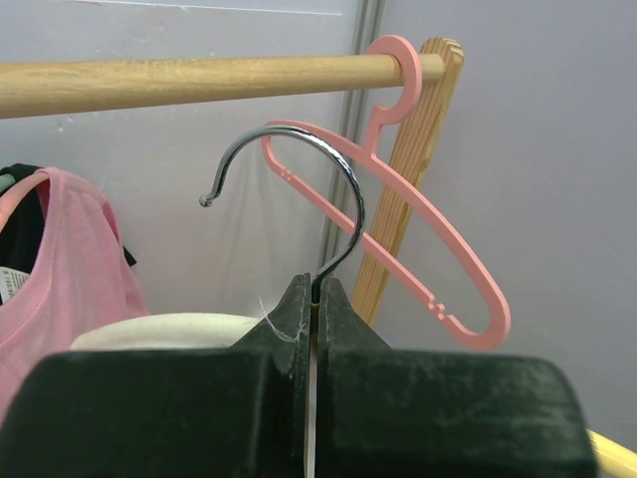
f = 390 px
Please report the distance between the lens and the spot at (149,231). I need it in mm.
555
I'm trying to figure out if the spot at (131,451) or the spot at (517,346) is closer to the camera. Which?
spot at (131,451)
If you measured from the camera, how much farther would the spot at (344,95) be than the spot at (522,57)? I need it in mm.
185
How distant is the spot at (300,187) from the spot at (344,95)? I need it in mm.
241
